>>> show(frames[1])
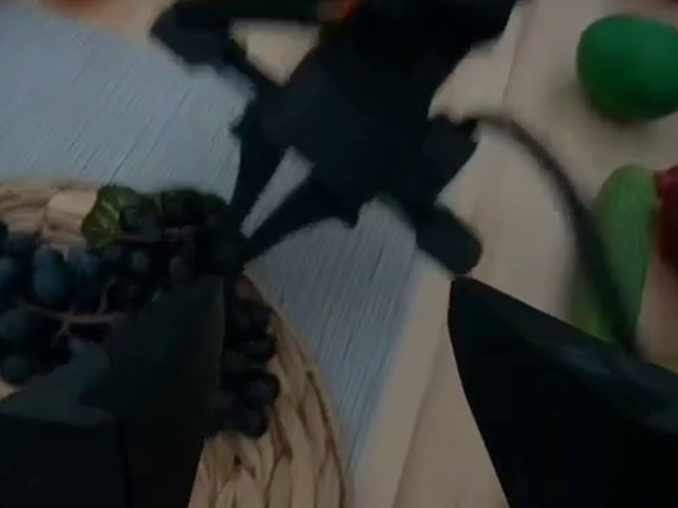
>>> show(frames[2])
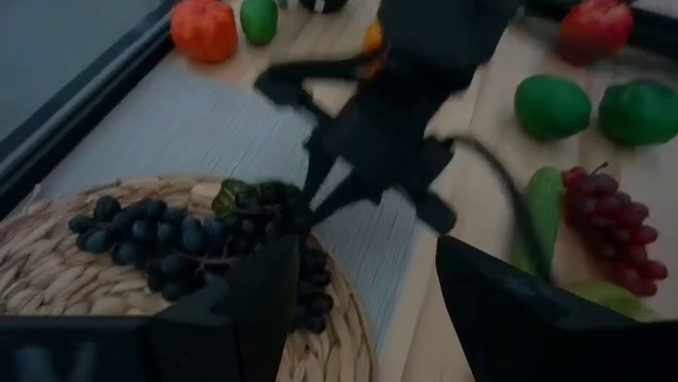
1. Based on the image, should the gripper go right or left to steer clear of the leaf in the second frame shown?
Right
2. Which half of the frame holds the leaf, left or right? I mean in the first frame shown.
Left
